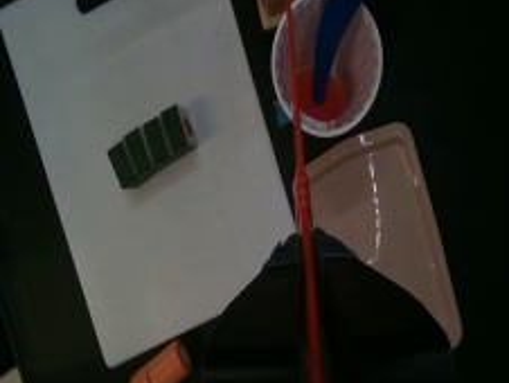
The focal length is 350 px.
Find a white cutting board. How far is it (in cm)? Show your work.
Location: (161, 257)
Edge pixels: (48, 170), (258, 105)
Span in pixels = √((258 - 48)² + (170 - 105)²) = 220 px
True span ≈ 28.4 cm
Depth = focal length × true span / span in pixels = 350 × 28.4 / 220 = 45.2 cm
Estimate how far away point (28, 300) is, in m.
0.455
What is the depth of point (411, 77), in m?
0.423
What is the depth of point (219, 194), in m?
0.437
